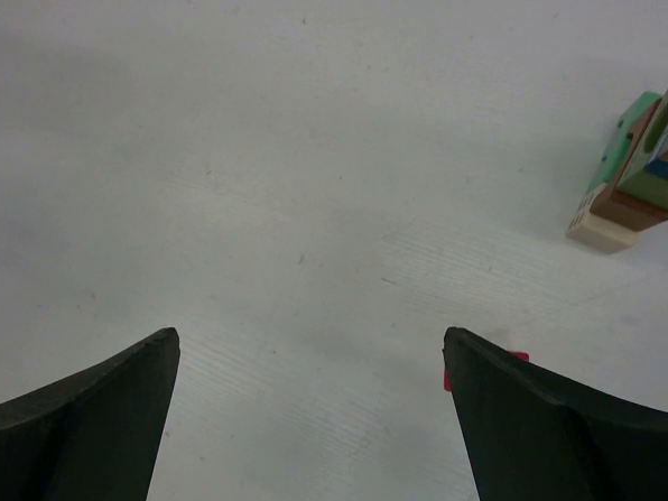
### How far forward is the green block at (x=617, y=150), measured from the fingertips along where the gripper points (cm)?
Around 14 cm forward.

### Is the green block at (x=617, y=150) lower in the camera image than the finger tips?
No.

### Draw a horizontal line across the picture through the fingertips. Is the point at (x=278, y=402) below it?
Yes.

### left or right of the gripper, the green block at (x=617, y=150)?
The green block at (x=617, y=150)? right.

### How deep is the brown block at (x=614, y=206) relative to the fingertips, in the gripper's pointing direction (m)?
About 0.09 m along the axis.

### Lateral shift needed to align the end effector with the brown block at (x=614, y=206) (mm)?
About 156 mm to the right, I think.

